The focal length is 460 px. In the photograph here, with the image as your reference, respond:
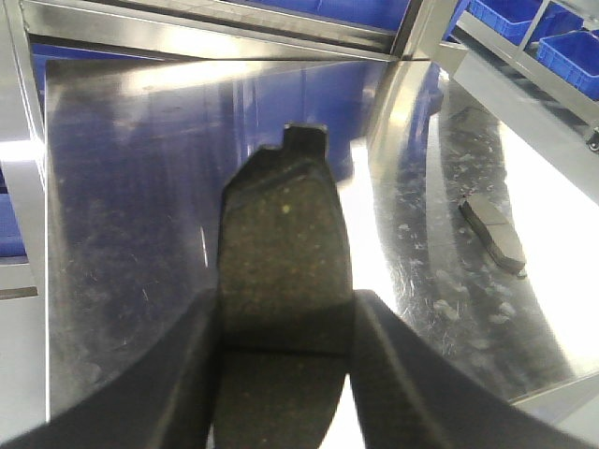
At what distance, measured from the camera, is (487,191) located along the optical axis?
559 mm

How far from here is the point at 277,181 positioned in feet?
0.340

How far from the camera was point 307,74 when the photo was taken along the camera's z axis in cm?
69.8

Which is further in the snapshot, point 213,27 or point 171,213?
point 213,27

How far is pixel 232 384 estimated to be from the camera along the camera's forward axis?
0.373 feet

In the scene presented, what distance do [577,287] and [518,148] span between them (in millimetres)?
244

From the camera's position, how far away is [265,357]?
0.372 feet

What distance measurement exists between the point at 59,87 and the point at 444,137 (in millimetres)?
493

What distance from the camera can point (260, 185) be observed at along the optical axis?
4.12 inches

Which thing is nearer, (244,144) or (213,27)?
(244,144)

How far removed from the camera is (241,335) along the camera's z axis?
11.2 centimetres

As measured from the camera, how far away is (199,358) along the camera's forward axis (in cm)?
8.6

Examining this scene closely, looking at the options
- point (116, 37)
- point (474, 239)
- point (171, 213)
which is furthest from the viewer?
point (116, 37)

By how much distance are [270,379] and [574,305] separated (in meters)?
0.440

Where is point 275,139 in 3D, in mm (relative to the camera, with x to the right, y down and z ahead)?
(-14, -78, 557)

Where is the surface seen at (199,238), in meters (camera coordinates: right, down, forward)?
(-0.079, 0.032, 0.419)

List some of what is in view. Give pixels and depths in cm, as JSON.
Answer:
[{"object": "shiny desk", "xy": [122, 234], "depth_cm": 40.7}]

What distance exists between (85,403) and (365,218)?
428 mm
